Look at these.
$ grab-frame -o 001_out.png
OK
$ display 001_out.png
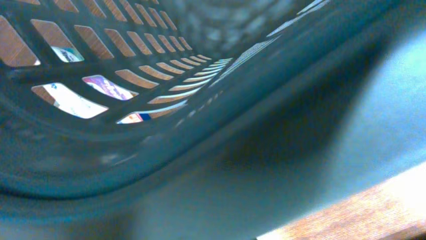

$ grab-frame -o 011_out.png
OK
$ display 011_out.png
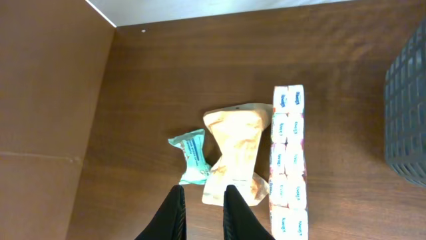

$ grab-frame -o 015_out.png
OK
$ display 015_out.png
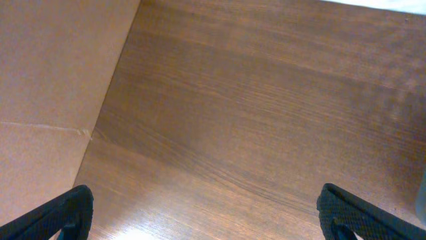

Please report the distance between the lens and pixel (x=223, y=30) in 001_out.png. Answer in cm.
26.3 centimetres.
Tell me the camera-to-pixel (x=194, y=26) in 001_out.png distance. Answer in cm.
26.8 centimetres.
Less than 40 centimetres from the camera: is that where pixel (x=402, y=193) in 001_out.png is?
Yes.
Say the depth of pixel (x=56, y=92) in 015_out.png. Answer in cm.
40.0 centimetres.
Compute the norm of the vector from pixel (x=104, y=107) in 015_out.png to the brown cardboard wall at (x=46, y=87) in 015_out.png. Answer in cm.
14.2 centimetres.
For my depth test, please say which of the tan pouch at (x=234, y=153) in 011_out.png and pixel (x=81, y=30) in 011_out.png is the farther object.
Pixel (x=81, y=30) in 011_out.png.
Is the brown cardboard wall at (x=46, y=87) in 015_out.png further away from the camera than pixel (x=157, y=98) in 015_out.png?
No.
